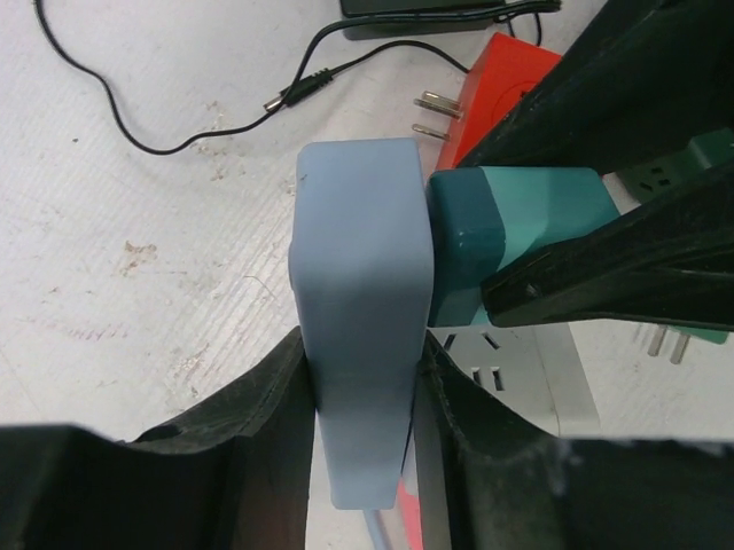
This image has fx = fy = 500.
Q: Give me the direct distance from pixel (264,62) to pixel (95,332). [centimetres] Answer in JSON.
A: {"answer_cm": 15.8}
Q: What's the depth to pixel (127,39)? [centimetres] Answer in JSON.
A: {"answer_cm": 24.0}
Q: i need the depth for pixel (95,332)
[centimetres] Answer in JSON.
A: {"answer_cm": 25.1}
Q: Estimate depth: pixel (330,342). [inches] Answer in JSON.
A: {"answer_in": 4.2}
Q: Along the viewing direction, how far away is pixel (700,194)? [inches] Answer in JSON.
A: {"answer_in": 3.3}
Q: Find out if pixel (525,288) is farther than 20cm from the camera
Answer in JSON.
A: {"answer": false}
